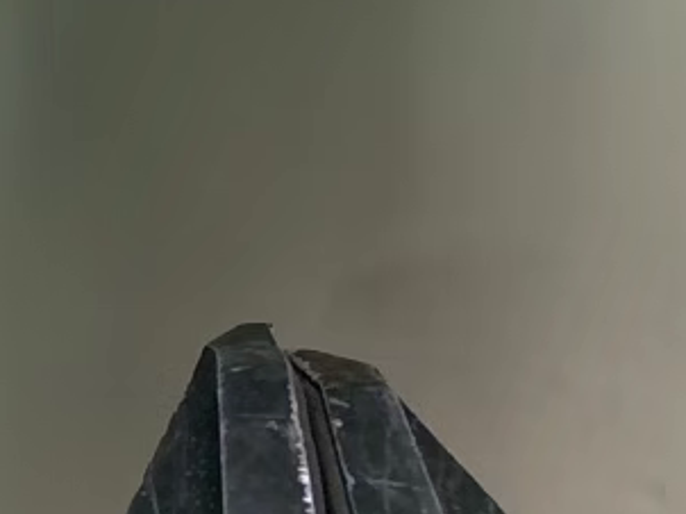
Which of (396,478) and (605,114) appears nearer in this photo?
(396,478)

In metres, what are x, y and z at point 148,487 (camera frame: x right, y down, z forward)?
(-0.015, 0.018, 0.070)

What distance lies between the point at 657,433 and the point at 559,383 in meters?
0.011

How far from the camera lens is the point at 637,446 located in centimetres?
10.3

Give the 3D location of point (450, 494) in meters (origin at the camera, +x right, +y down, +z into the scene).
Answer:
(0.008, 0.018, 0.070)

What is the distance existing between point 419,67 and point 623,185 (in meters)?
0.027

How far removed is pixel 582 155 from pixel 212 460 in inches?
2.30

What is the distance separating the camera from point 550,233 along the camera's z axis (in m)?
0.107

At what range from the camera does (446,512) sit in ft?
0.223

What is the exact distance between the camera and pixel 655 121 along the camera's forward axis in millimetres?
103

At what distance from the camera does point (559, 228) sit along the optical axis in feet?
0.349

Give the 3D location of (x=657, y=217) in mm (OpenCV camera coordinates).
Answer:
(33, -4, 103)

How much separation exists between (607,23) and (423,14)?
2.1cm

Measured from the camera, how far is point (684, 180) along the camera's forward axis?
0.334ft

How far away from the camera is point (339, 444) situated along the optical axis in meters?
0.072

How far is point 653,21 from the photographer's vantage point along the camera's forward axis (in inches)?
4.07

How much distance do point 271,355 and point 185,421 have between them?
0.033ft

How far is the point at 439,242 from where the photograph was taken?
11.1 cm
